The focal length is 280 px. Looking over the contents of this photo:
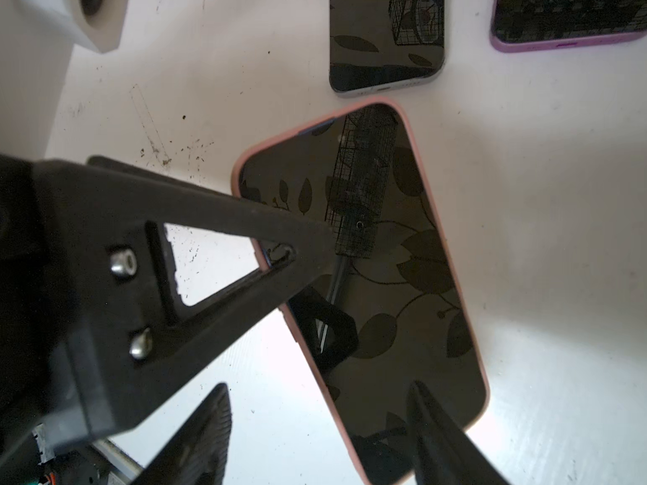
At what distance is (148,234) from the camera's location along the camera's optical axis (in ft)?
0.255

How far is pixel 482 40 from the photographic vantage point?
16.0 cm

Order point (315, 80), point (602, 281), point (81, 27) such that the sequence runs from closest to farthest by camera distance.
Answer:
1. point (81, 27)
2. point (602, 281)
3. point (315, 80)

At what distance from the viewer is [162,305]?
8.1cm

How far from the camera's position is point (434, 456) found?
0.066m

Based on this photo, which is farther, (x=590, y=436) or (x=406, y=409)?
(x=590, y=436)

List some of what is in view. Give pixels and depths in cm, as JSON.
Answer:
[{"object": "silver-edged phone", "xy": [385, 37], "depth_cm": 17.3}, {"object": "purple-edged phone", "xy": [581, 20], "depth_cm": 13.9}]

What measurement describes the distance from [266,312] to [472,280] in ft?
0.410

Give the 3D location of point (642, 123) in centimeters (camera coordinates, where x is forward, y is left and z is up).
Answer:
(13.7, -15.2, 5.4)

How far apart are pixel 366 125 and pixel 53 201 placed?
0.095m

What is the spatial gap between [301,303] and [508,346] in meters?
0.124

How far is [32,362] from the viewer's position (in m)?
0.064

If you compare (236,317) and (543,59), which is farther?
(543,59)

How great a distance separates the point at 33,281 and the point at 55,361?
19 mm

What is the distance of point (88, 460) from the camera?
27.1 centimetres

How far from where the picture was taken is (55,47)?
84 mm

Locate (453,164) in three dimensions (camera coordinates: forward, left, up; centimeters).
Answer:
(16.6, -7.6, 4.3)

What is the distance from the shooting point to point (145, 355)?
0.075 meters
